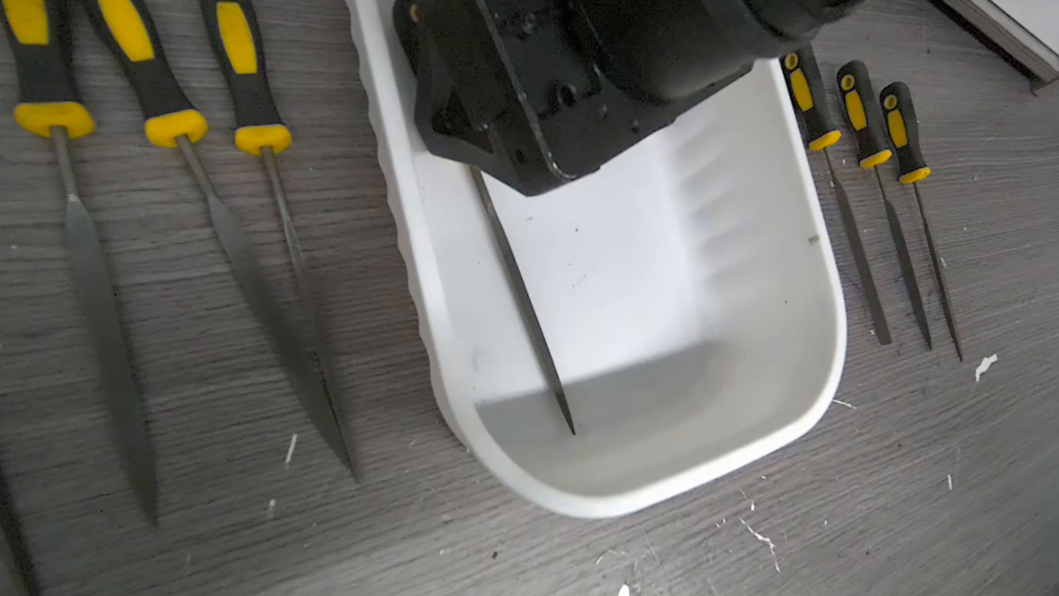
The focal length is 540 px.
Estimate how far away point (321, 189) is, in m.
0.198
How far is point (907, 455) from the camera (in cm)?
31.8
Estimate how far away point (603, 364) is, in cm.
23.3
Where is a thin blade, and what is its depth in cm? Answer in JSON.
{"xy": [94, 288], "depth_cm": 16.3}
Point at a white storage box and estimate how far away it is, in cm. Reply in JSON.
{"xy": [676, 262], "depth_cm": 26.0}
